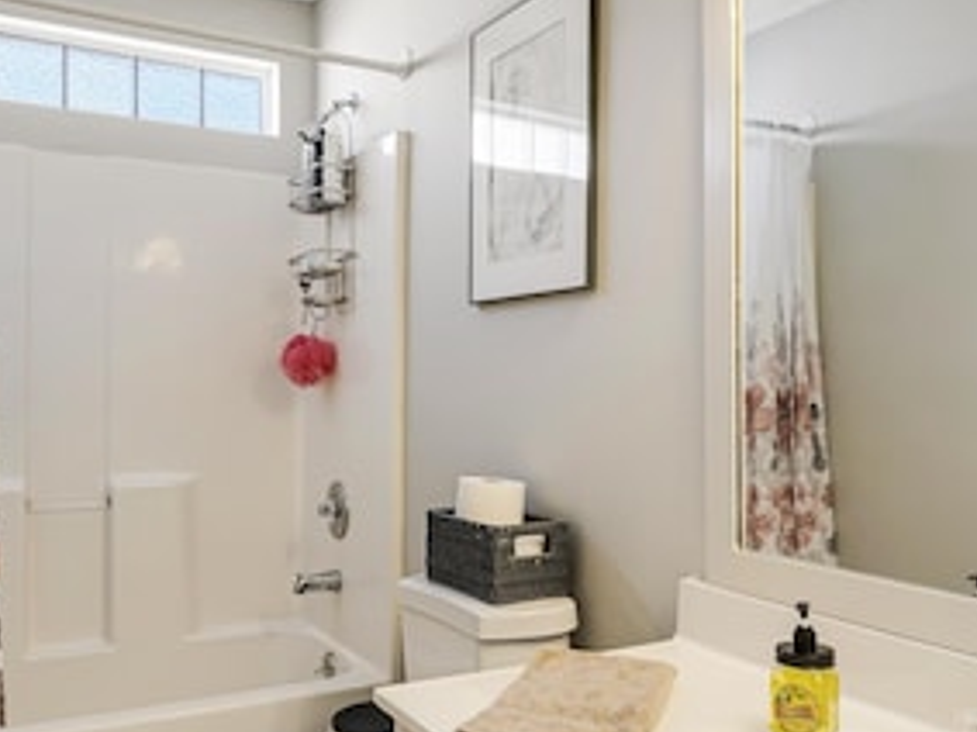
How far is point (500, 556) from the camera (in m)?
1.692
